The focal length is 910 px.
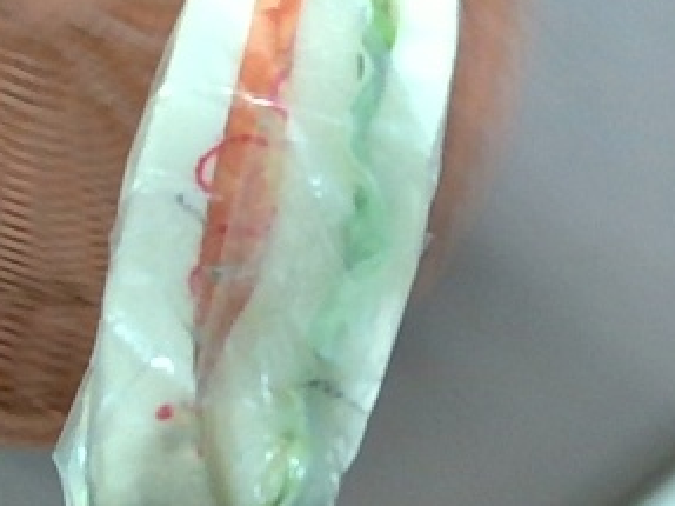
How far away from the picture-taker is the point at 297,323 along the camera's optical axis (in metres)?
0.117

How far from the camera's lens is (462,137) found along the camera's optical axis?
0.262 metres

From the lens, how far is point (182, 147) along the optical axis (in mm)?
122

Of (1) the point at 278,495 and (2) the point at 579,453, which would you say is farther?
(2) the point at 579,453

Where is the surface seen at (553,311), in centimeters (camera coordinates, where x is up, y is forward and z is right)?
(-2.0, 32.7, 7.6)

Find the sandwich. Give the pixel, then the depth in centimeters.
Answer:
[285,267], 11.8 centimeters

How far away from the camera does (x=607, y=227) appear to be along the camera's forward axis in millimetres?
318

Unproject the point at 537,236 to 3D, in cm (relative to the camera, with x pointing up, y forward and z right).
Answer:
(0.6, 32.0, 6.9)

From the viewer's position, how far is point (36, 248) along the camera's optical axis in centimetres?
31.7

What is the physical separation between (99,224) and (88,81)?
49mm

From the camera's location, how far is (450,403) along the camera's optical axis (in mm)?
339

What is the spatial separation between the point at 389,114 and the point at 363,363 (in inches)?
1.36

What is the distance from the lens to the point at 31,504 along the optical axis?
362 mm

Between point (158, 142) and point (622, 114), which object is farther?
point (622, 114)

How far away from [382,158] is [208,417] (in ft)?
0.136

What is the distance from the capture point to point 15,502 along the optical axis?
36.2cm

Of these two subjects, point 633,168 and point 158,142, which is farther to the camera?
point 633,168
